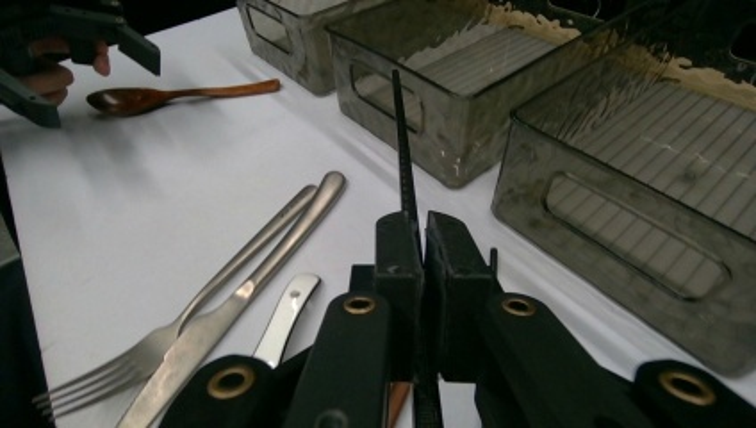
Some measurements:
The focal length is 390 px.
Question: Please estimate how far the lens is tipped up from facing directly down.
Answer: 42°.

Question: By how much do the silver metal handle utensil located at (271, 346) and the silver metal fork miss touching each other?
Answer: 0.04 m.

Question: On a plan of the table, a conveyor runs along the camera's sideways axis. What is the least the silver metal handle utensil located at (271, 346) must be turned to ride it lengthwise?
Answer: 74°.

